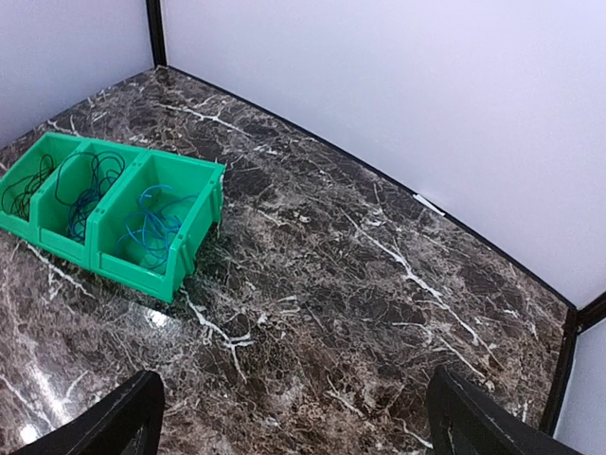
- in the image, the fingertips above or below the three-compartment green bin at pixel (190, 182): below
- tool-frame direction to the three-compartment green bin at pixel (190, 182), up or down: down
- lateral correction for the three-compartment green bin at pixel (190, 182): left
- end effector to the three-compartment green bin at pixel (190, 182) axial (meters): 0.361
